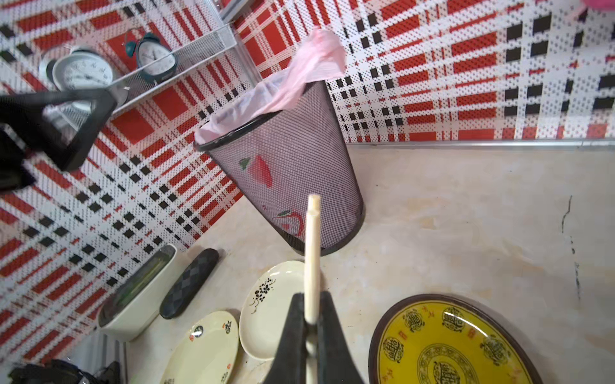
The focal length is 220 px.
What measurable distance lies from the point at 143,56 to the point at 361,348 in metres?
0.717

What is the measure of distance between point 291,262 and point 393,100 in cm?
44.2

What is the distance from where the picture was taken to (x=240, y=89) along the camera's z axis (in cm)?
77.6

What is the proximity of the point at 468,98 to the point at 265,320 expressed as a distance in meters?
0.562

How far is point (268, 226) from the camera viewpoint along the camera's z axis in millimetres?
564

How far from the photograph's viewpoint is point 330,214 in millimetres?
371

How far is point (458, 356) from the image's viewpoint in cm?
23.0

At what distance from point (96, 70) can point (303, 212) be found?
1.837 ft

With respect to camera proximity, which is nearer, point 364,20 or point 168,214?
point 364,20

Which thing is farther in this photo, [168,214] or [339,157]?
[168,214]

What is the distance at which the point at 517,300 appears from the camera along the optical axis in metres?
0.243

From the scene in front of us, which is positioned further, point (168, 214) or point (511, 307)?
point (168, 214)

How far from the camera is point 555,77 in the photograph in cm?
34.6

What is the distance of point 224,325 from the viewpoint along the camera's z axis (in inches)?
15.44

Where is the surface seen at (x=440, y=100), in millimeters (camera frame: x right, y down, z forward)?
(292, -183, 481)

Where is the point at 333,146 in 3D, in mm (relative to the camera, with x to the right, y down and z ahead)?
(38, -62, 336)

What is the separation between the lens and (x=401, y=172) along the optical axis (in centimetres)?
48.2

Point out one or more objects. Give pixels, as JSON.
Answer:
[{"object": "mesh bin", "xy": [289, 186]}]
